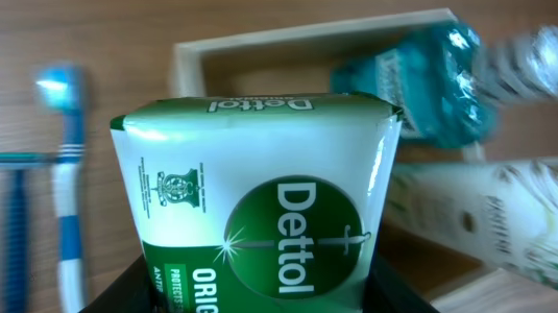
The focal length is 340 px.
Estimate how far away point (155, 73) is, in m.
0.267
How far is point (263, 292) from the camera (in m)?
0.069
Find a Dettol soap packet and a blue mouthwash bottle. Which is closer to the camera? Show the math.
Dettol soap packet: pixel (257, 172), depth ~ 6.1 cm
Blue mouthwash bottle: pixel (449, 78), depth ~ 19.0 cm
Depths: 6.1 < 19.0
Closer to the camera: Dettol soap packet
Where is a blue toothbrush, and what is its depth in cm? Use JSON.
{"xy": [59, 82], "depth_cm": 23.9}
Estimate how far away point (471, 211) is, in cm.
18.4
